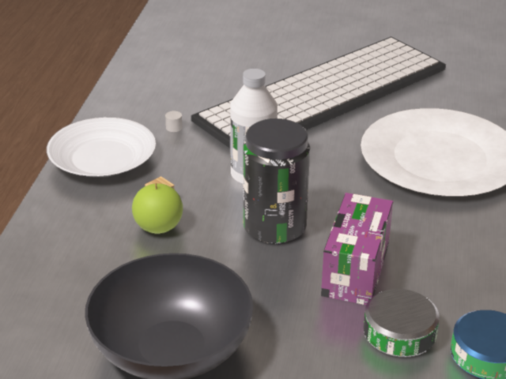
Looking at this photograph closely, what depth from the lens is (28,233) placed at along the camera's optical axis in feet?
4.343

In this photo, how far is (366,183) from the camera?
4.663 ft

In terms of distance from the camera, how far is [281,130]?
4.133ft

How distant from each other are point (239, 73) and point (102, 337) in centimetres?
67.7

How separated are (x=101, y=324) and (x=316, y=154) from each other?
18.90 inches

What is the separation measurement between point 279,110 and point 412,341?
0.537 meters

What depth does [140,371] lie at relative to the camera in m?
1.054

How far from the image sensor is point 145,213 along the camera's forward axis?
1289mm

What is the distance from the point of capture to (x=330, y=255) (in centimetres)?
118.4

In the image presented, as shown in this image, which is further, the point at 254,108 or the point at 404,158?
the point at 404,158

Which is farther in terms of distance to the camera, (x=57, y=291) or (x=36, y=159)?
(x=36, y=159)

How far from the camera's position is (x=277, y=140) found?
4.069ft

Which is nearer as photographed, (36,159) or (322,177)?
(322,177)

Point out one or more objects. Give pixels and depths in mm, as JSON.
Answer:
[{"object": "box", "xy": [356, 249], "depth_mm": 1184}, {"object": "keyboard", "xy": [334, 86], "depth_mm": 1613}]

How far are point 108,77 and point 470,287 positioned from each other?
0.732 m

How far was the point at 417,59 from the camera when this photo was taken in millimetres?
1689

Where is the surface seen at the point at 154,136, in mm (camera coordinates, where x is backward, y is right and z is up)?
(-1519, -149, 79)

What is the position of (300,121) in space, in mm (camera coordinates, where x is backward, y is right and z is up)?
(-1530, 72, 103)
